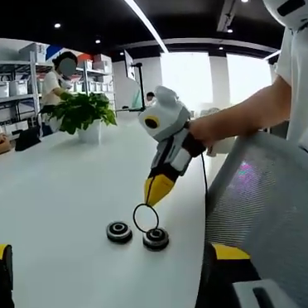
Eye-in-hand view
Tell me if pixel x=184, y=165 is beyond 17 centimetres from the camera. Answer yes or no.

yes

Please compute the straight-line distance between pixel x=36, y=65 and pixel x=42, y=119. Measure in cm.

Approximately 150 centimetres.

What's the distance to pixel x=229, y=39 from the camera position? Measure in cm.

It's 406 centimetres away.

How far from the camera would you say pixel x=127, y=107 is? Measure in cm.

About 236 centimetres from the camera.

